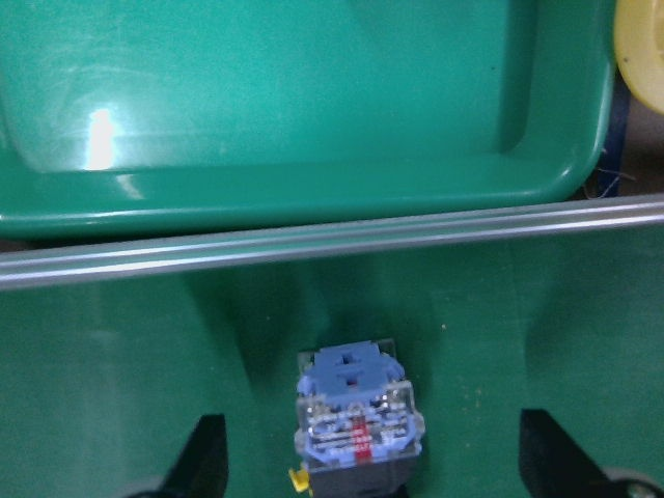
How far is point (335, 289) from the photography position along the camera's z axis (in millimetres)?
213

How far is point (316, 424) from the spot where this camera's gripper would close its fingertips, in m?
0.019

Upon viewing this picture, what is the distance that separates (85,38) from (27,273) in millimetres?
94

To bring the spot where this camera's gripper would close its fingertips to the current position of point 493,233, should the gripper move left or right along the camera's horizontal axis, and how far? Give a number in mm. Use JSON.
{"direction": "right", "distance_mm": 36}

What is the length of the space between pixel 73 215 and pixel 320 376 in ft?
0.357

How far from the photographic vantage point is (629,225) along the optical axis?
14.8cm

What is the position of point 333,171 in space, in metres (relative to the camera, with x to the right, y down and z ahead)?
(0.000, -0.032, 0.198)

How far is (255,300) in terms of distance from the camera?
0.690 ft

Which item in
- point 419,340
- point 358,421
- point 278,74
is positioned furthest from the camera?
point 419,340

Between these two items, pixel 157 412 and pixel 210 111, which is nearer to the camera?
pixel 210 111

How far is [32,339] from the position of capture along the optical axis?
8.02 inches

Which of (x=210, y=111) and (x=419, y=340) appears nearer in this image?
(x=210, y=111)

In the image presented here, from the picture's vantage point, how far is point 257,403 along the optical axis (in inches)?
8.54

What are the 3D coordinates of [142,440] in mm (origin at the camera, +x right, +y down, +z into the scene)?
(-87, 87, 218)

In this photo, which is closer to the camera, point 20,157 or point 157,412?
point 20,157

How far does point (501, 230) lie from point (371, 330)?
0.278 feet

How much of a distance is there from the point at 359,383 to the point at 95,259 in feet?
0.313

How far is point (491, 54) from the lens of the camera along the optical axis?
193 millimetres

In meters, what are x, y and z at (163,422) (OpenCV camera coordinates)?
(-0.077, 0.078, 0.216)

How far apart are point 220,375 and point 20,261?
0.094 m

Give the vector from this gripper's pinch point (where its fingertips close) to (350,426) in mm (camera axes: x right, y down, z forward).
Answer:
(-6, 4, 6)

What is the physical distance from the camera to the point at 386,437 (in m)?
0.168

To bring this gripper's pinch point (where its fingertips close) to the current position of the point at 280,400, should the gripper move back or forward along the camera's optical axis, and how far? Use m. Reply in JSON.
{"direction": "forward", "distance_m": 0.057}

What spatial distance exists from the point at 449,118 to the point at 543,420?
0.400 feet

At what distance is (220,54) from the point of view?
0.185 m

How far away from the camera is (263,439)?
0.223 m

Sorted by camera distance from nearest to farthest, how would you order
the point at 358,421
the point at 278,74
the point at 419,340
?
1. the point at 358,421
2. the point at 278,74
3. the point at 419,340
